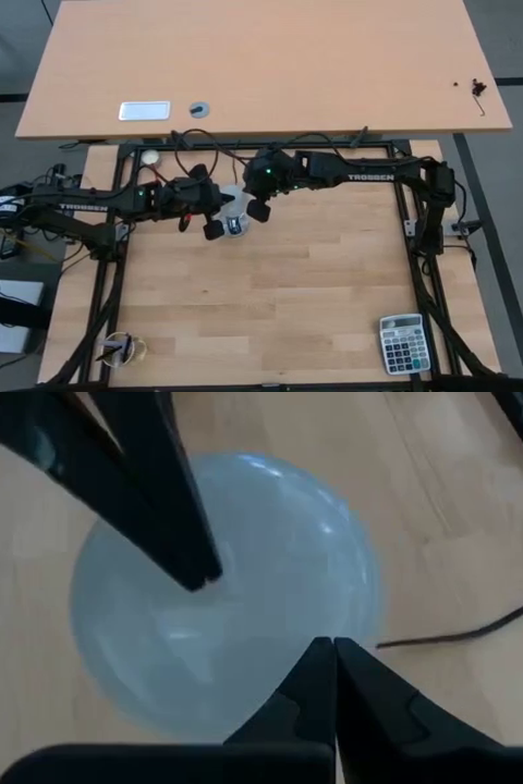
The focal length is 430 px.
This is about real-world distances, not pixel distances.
The spot at pixel (x=514, y=462) and the spot at pixel (x=368, y=710) are 36.5 centimeters apart.
The distance from the spot at pixel (x=497, y=410) to the spot at pixel (x=316, y=456) is 17.7 centimeters.
The distance from the camera to the spot at pixel (x=382, y=523) is 32.9 centimeters.
A string stretched from the spot at pixel (x=289, y=618) to the spot at pixel (x=176, y=480) would measure 6.0 centimeters.
The range from the camera to the spot at pixel (x=289, y=618) is 14.7 centimeters.
The depth of the spot at pixel (x=368, y=710) is 6.9 centimeters.
The camera is separated from the spot at pixel (x=176, y=480) by 11.5 centimeters.
